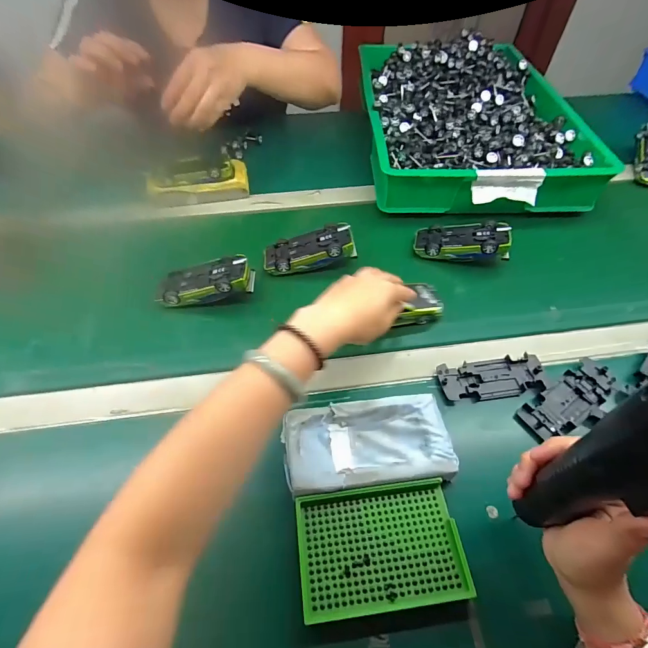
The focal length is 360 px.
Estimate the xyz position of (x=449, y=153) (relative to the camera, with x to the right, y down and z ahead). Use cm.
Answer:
(21.5, -29.3, 62.5)

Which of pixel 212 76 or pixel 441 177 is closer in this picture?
pixel 212 76

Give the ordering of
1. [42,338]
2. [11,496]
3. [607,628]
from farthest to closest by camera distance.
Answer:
[11,496]
[42,338]
[607,628]

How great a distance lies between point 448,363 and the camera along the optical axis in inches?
17.01

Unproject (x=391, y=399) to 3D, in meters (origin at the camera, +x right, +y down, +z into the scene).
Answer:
(0.071, 0.079, 0.381)

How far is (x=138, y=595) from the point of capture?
20.0 centimetres

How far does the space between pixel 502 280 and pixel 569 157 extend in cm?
26.5

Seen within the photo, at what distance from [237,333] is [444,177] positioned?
15.29 inches

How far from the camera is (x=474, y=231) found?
52.8 cm

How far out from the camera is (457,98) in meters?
0.698

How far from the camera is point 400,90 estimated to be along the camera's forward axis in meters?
0.711

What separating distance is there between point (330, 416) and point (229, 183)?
1.442ft

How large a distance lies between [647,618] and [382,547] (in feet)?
0.594

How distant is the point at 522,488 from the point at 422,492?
9.5cm

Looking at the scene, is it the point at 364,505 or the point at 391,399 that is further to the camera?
the point at 391,399

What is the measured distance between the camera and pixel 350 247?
1.651 feet

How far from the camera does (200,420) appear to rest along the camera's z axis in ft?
0.897

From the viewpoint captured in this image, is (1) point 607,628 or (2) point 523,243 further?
(2) point 523,243

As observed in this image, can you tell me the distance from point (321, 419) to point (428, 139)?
536mm

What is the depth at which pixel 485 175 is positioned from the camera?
557mm

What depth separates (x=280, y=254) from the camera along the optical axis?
523 mm

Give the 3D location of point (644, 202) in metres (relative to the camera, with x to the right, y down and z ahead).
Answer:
(0.572, -0.217, 0.649)

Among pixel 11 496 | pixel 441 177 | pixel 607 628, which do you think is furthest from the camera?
pixel 11 496
